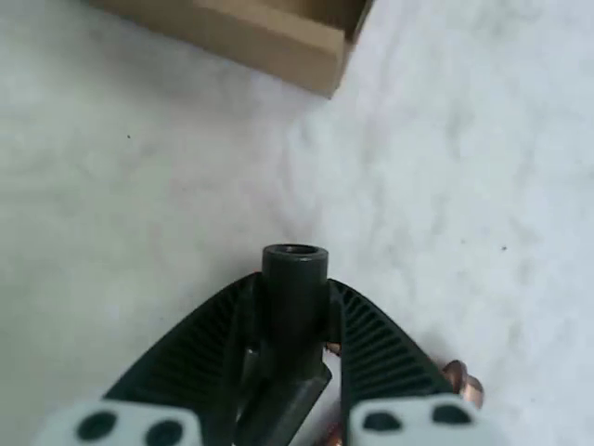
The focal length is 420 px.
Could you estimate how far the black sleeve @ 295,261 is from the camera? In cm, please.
11.2
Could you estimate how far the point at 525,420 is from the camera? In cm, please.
14.9
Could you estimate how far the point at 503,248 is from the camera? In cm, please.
14.5
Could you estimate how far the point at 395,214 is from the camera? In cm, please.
14.4
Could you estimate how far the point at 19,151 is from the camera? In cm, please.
14.4
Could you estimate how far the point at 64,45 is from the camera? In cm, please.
14.1
